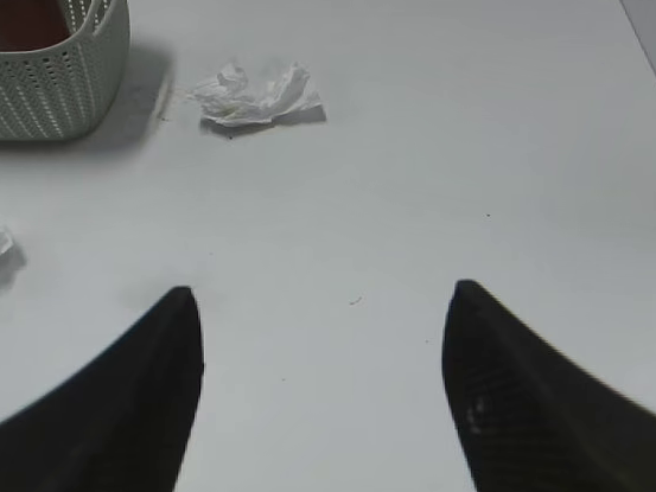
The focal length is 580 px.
Does the end effector need a leftward or rightward shift to align with the cola located at [25, 1]? -> left
In the left-right direction, how far is the basket located at [58, 80] from the fingers in centimetres? -> left: 16.4cm
If the gripper moves 60cm in the direction it points, is it still short of the basket located at [58, 80], or not? -> no
